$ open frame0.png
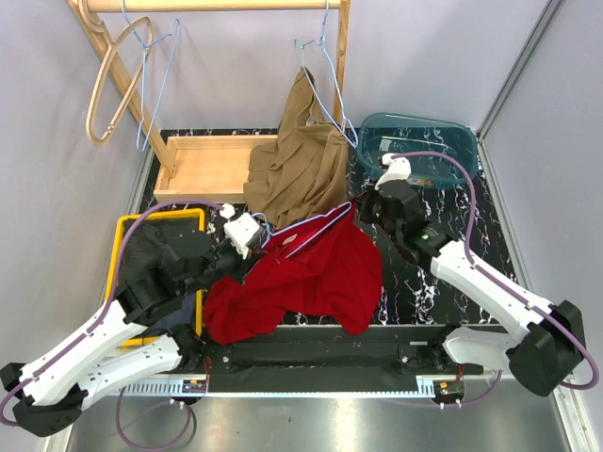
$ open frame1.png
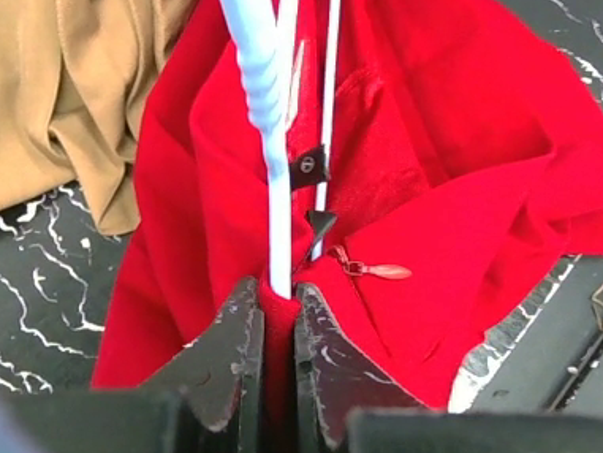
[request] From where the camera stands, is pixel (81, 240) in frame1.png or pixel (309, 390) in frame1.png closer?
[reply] Pixel (309, 390) in frame1.png
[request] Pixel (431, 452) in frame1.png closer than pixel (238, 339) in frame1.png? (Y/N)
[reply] Y
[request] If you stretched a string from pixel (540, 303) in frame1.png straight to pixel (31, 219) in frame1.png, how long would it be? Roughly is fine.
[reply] 344 millimeters
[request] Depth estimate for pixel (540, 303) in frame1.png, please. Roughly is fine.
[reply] 394 millimeters
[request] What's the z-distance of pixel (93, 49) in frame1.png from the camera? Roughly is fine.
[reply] 354 millimeters
